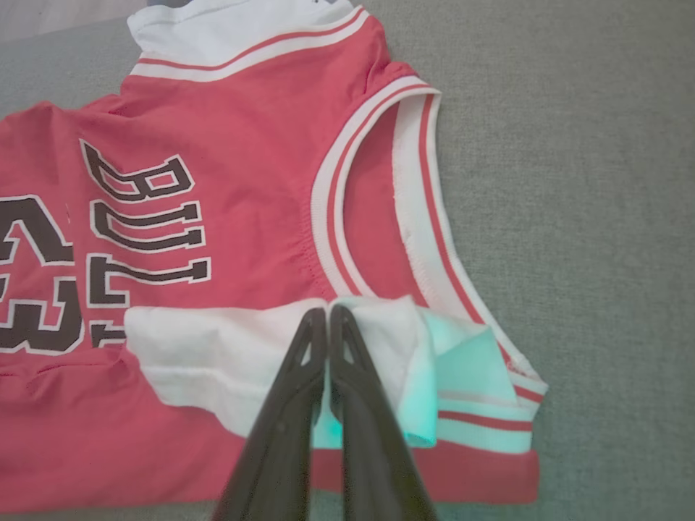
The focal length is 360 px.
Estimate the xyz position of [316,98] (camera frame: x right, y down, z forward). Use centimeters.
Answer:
(-1.8, -9.0, 20.5)

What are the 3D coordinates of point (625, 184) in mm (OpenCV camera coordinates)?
(128, -35, 174)

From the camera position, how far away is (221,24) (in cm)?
24.3

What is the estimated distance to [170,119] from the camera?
0.678 feet

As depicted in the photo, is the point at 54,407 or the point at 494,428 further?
the point at 54,407

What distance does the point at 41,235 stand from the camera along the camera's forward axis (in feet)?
0.612

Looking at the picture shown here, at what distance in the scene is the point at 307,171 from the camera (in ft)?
0.606

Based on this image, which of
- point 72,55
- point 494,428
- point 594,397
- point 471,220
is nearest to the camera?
point 494,428

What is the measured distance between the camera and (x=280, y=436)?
0.061 meters

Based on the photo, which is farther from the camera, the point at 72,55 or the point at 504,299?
the point at 72,55

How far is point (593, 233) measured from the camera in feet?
0.545

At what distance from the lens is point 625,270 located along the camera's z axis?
0.522 feet

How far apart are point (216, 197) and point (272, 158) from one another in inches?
1.42

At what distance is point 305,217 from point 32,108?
16.9cm

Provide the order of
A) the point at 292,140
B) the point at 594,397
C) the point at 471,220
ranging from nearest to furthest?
the point at 594,397
the point at 471,220
the point at 292,140

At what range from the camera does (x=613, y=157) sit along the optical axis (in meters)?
0.180

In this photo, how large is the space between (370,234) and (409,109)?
0.075 m

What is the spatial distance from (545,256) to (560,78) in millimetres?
105

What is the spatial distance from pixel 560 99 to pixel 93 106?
0.273 metres

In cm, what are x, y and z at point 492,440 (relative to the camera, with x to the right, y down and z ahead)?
(4.9, 6.1, 12.0)

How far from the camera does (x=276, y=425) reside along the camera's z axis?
0.064 metres

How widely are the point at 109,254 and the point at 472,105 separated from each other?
0.200 meters

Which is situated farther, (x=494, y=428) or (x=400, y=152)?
(x=400, y=152)
